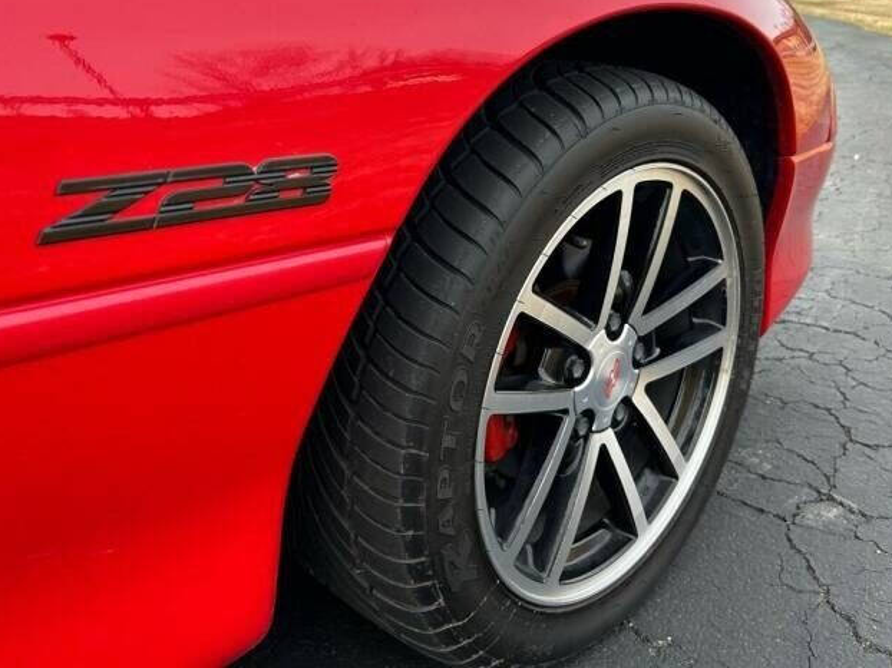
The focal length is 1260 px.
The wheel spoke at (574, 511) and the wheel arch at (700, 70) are 47.5cm apart.
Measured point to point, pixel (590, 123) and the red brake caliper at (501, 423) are 29.6cm apart.
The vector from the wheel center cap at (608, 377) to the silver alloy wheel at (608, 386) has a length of 0.9cm.
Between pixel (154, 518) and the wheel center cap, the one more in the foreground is pixel (154, 518).
